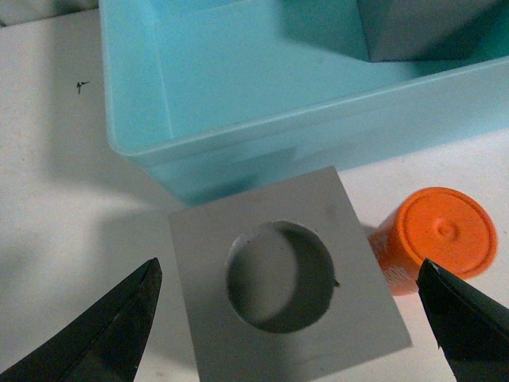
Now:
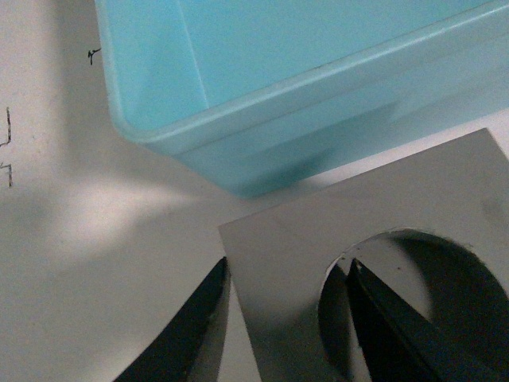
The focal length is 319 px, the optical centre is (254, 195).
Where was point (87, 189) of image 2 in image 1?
[64, 193]
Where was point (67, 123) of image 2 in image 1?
[52, 138]
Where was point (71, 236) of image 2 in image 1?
[45, 230]
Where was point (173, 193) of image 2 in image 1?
[137, 201]
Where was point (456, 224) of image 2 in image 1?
[310, 218]
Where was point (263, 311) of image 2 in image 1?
[191, 265]
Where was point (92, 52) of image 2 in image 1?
[81, 84]
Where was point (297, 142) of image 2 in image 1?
[228, 166]
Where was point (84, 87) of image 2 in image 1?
[70, 111]
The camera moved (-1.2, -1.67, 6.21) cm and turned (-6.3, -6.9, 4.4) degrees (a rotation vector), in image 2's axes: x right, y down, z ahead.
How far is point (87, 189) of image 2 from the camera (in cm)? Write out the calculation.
In image 1: (64, 193)
Lens distortion: small
With the camera's turn undone = (64, 193) rotated by (6.3, 6.9, -4.4) degrees = (111, 171)
Parallax in x = 111 − 87 = 24 px
Pixels from centre = 111 − 254 = -143 px
Depth = (focal length × move right − pixels from centre × move ahead) ÷ parallax = (319 × (-1.2) − (-143) × 6.21) ÷ 24 = (-382.8 − (-888.03)) ÷ 24 = 505.23 ÷ 24 = 21.1 cm
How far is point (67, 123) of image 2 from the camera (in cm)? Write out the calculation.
In image 1: (52, 138)
Lens distortion: small
With the camera's turn undone = (52, 138) rotated by (6.3, 6.9, -4.4) degrees = (94, 120)
Parallax in x = 94 − 67 = 27 px
Pixels from centre = 94 − 254 = -160 px
Depth = (focal length × move right − pixels from centre × move ahead) ÷ parallax = (319 × (-1.2) − (-160) × 6.21) ÷ 27 = (-382.8 − (-993.6)) ÷ 27 = 610.8 ÷ 27 = 22.6 cm
